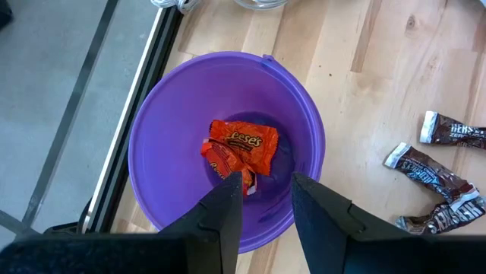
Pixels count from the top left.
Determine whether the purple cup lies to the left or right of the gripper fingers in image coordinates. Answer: left
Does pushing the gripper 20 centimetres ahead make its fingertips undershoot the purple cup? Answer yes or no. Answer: no
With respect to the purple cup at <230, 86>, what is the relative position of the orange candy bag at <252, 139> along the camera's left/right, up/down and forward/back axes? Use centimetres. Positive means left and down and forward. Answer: -2.2, 5.0, 3.4
